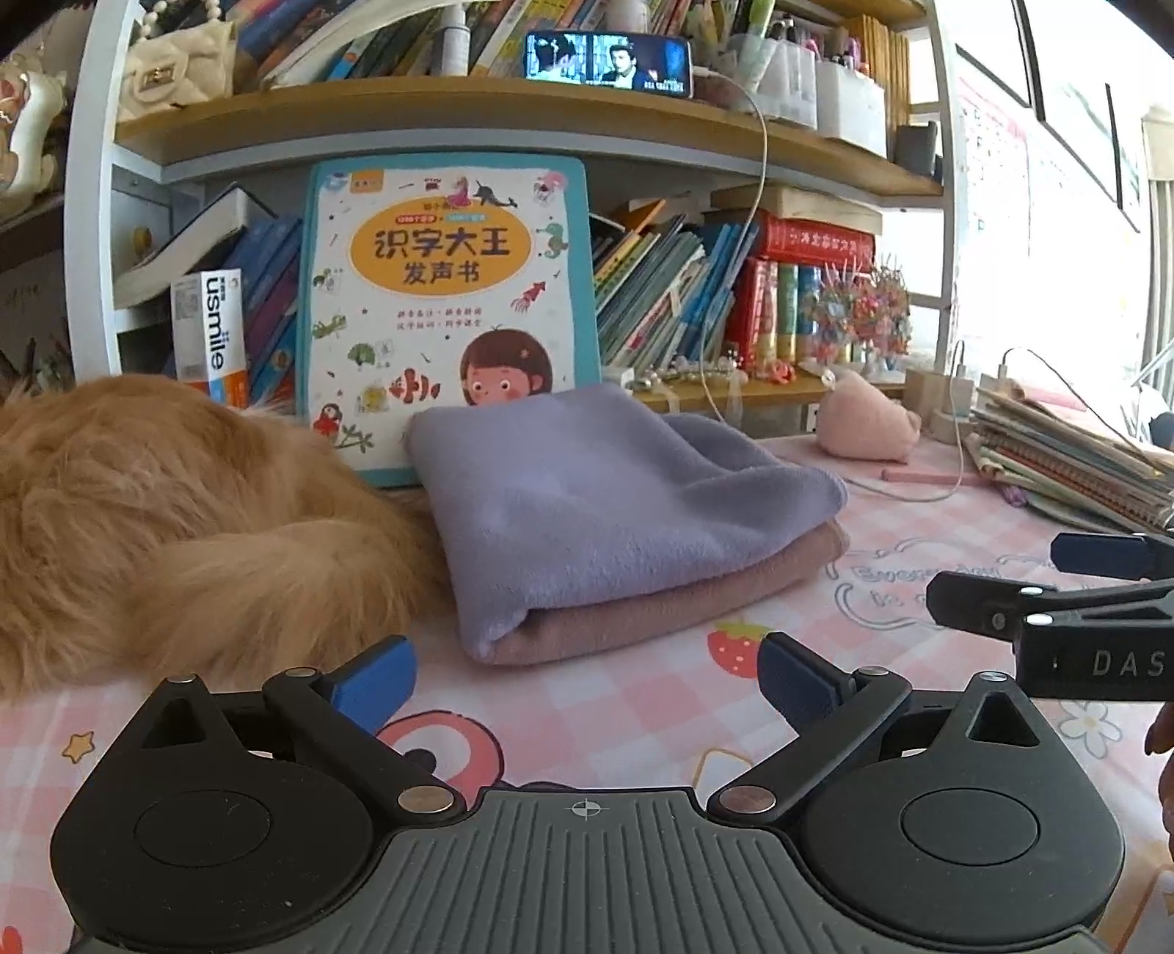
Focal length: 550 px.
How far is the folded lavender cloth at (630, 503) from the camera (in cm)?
25.4
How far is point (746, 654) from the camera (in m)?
0.227
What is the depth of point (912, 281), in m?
0.624
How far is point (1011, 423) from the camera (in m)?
0.424
